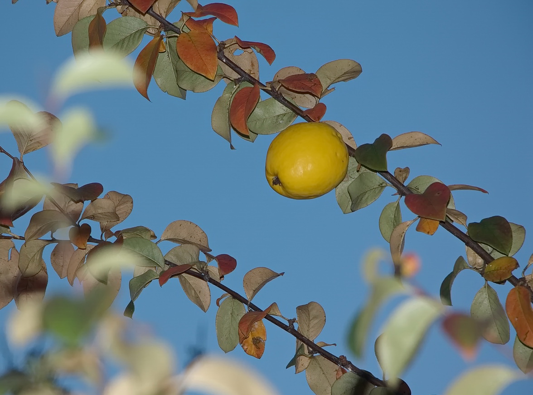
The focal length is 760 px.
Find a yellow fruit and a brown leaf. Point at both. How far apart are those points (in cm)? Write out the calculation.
Yellow fruit: at (306, 160), depth ≈ 66.9 cm
Brown leaf: at (146, 65), depth ≈ 67.0 cm
Offset across the image ≈ 16.3 cm
Depth offset = 67.0 - 66.9 = 0.1 cm
Straight-line distance = √(offset across the image² + depth offset²) = √(16.3² + 0.1²) = 16.3 cm
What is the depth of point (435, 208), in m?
0.61
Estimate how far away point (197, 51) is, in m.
0.66
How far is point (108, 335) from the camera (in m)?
0.34
